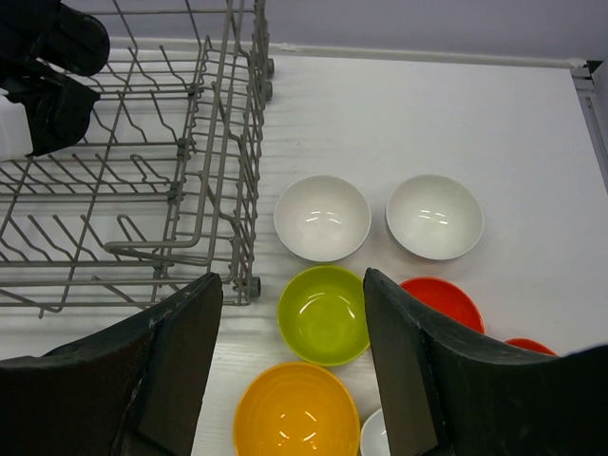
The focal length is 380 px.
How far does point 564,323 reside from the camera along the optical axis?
0.452 meters

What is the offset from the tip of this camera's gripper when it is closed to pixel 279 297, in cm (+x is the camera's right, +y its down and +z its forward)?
(-2.4, 5.7, 27.6)

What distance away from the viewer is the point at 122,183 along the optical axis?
0.510 m

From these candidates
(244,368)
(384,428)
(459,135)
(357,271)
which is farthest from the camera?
(459,135)

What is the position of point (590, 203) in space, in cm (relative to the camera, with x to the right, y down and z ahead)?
(40.0, -3.8, 52.2)

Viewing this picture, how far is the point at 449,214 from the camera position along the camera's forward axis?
48.4cm

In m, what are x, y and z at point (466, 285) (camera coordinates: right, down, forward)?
(0.204, 0.069, 0.473)

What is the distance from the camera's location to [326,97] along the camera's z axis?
606mm

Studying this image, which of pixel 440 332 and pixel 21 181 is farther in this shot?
pixel 21 181

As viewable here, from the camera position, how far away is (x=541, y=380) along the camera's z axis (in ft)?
0.140

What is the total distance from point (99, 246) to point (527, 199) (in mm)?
582

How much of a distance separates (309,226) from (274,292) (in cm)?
9.5

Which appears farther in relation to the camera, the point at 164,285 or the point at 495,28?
the point at 495,28

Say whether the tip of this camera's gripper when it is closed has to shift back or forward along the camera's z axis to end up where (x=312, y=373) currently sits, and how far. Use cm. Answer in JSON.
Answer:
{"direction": "forward", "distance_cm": 24.8}

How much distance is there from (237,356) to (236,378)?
2.4cm

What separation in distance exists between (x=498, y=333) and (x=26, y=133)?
1.747ft

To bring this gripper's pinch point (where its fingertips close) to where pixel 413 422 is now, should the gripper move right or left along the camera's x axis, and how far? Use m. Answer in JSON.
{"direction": "right", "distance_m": 0.030}

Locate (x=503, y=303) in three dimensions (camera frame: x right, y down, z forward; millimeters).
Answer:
(245, 90, 463)

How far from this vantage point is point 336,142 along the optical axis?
56.8 cm

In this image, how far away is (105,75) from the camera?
60.3cm

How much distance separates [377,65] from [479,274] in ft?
1.265

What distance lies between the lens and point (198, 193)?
49.6 centimetres

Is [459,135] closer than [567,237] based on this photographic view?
No

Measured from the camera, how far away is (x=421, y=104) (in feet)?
1.965

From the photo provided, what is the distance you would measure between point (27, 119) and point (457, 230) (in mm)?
469

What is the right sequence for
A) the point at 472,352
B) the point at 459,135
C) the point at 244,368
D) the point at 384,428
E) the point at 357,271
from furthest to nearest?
the point at 459,135 > the point at 357,271 > the point at 244,368 > the point at 384,428 > the point at 472,352

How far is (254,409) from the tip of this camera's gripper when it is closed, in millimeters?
296
